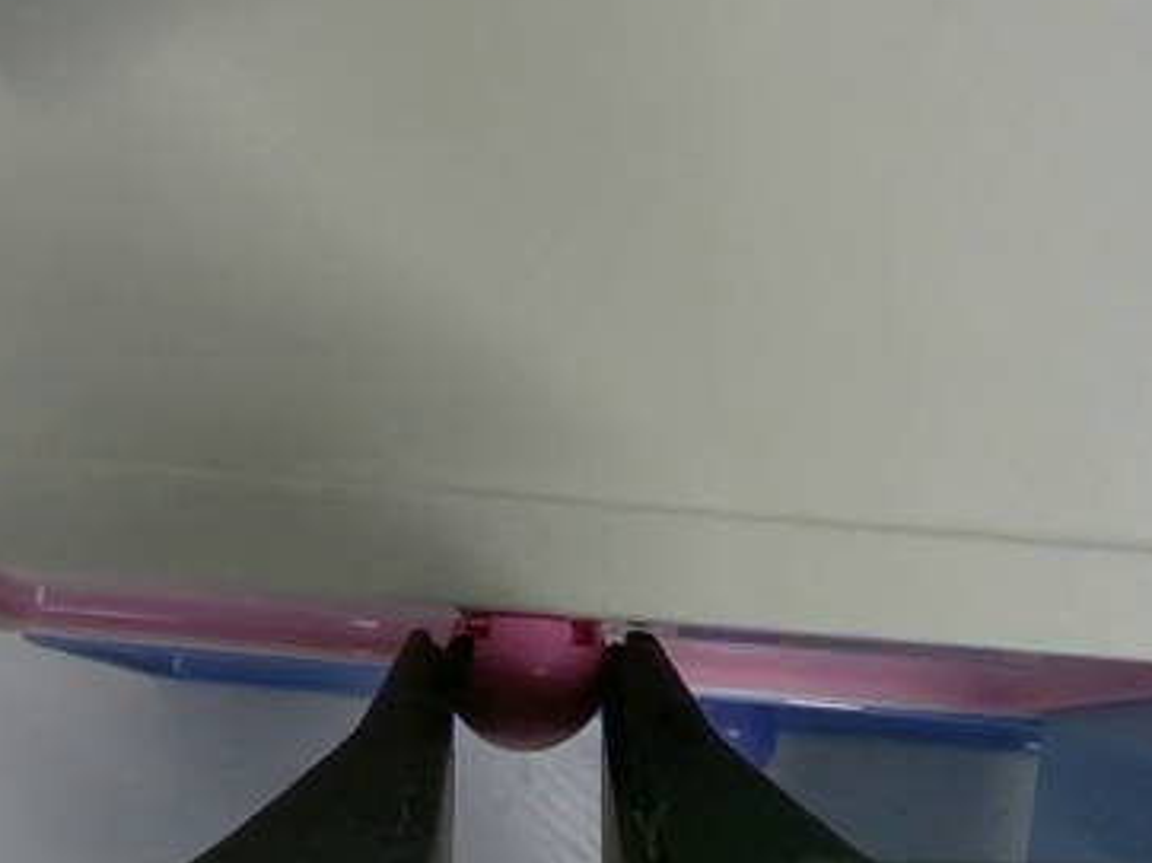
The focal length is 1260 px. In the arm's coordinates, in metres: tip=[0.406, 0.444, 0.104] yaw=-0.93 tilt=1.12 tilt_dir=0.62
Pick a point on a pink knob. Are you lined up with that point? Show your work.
Pink knob: pixel (526, 698)
Where the gripper would land if it went straight down: (523, 663)
Error right in the picture ≈ -0.001 m
Error up in the picture ≈ -0.006 m
Picture right, in the arm's axes = (cos(yaw), sin(yaw)) = (cos(-0.93), sin(-0.93)) = (0.598, -0.802)
Picture up, in the arm's axes = (-sin(yaw), cos(yaw)) = (0.802, 0.598)
Move = error right × picture right + error up × picture up = -0.001 × (0.598, -0.802) + (-0.006) × (0.802, 0.598) = (-0.005, -0.003) m
New position = tip + move = (0.406, 0.444) + (-0.005, -0.003) = (0.401, 0.441) m
Length of the move = √((-0.005)² + (-0.003)²) = 0.006 m
Lined up (within 0.02 m)? 0.006 < 0.02, so yes
